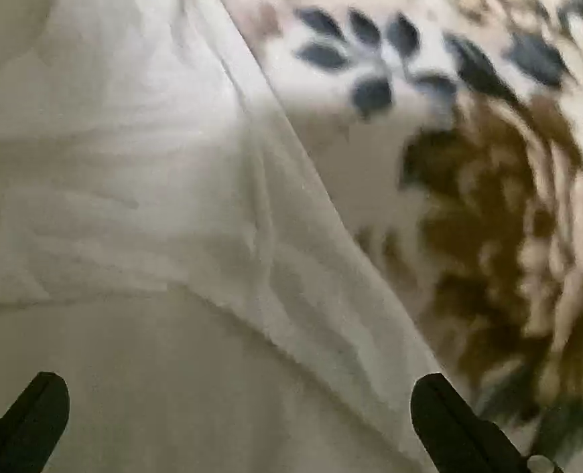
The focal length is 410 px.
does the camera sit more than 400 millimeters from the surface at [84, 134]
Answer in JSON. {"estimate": false}
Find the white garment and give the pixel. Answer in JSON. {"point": [122, 219]}
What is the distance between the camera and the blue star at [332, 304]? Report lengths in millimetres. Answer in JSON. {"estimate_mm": null}
